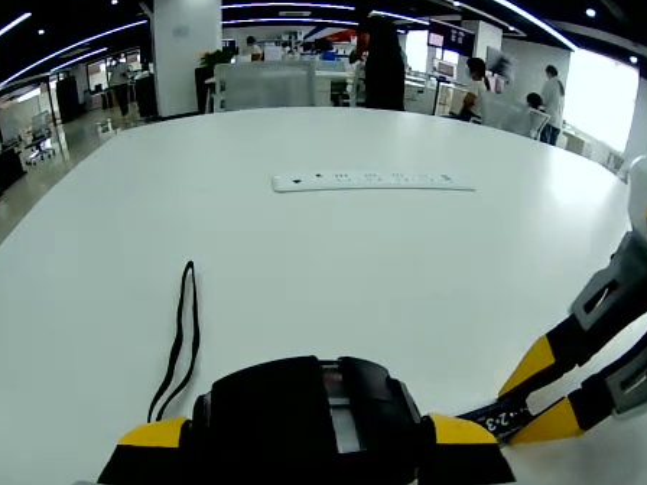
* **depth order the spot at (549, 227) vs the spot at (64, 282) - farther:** the spot at (549, 227)
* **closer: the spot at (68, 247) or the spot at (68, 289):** the spot at (68, 289)
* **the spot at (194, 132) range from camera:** 0.628 m
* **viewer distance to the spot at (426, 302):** 0.223 m
